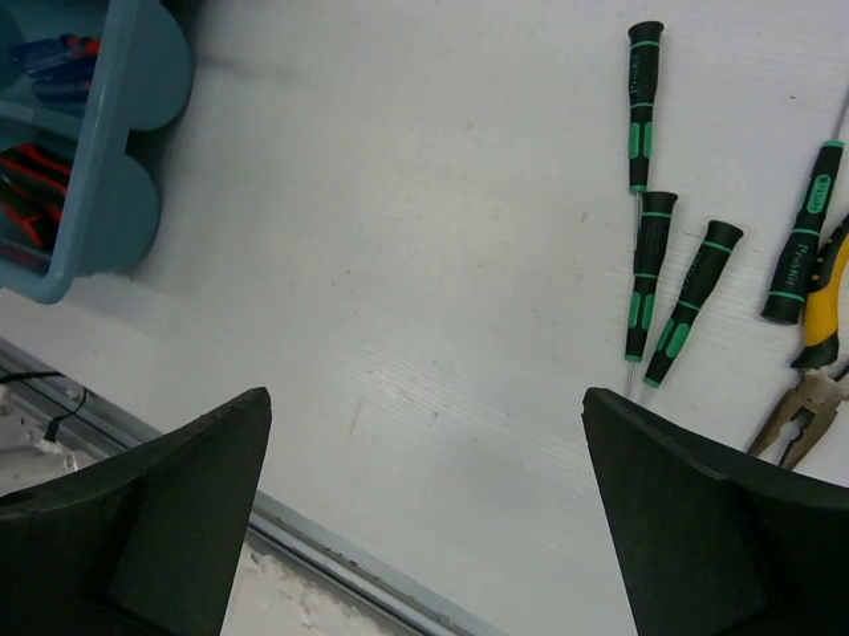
Q: Euclidean distance, fingertips → the metal rail near (332, 550) in inches? Answer in a sentence.
A: The metal rail near (332, 550) sits 11.1 in from the gripper's fingertips.
